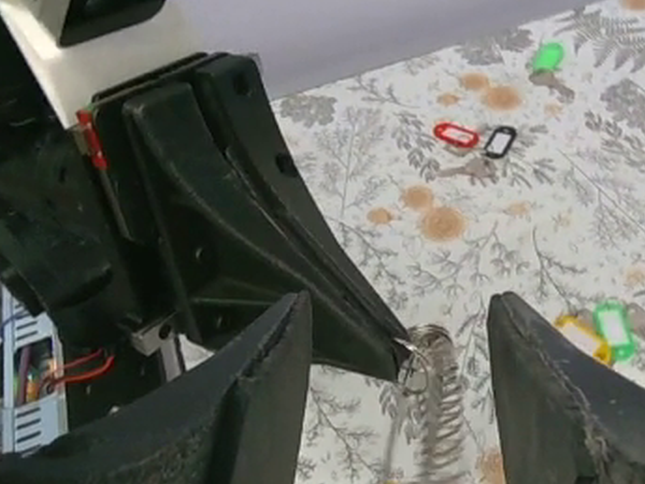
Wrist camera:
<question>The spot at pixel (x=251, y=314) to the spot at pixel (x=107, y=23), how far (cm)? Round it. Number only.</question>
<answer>11</answer>
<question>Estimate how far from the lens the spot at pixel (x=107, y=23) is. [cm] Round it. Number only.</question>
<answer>24</answer>
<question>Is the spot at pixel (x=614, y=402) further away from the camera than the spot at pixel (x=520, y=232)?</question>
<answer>no</answer>
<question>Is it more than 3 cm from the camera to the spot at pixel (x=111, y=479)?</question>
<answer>yes</answer>
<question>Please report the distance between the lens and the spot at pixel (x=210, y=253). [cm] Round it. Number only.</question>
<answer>27</answer>
